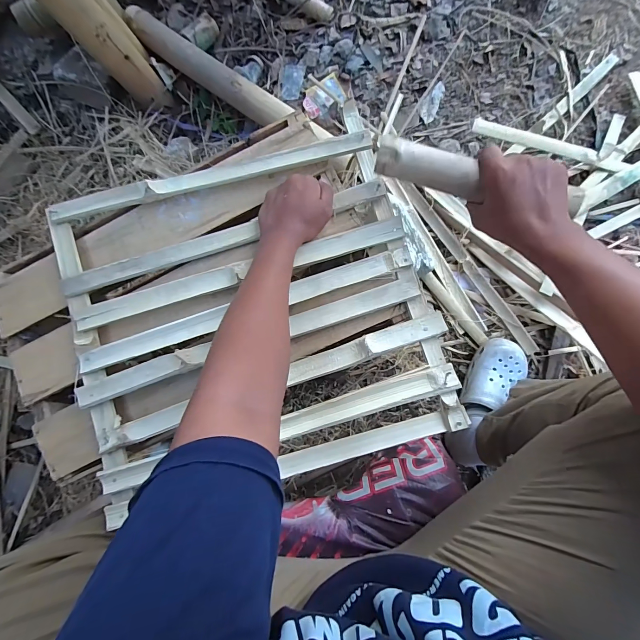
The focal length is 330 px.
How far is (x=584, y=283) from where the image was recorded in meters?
0.33

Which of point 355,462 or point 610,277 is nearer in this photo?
point 610,277

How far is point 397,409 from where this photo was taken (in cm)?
77.7

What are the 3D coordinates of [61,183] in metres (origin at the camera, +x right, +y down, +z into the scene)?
(-0.734, -0.387, 0.934)

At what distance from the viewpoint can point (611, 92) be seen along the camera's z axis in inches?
30.08

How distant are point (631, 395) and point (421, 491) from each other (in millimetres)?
318

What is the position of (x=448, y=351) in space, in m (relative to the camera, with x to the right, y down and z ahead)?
(0.299, 0.073, 0.766)

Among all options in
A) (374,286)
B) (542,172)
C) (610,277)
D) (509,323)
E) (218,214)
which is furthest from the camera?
(509,323)

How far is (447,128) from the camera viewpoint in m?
0.82

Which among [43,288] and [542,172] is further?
[43,288]

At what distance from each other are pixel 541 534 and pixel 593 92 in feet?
3.12

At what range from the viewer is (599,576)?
0.29 meters

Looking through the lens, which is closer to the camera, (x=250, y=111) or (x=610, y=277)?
(x=610, y=277)

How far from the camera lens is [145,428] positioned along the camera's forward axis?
462 millimetres

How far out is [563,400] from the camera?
42.7cm

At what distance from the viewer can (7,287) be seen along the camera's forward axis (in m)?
0.52

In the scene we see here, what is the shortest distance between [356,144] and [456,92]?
1.846 feet

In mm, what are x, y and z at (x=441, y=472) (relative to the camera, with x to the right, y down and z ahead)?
(196, 245, 528)

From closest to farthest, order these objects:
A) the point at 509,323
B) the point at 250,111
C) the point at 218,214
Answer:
the point at 218,214 → the point at 509,323 → the point at 250,111

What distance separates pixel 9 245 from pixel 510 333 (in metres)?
1.35

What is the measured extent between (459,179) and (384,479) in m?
0.45

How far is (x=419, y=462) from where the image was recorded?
21.37 inches

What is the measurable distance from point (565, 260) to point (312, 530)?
49.9 centimetres
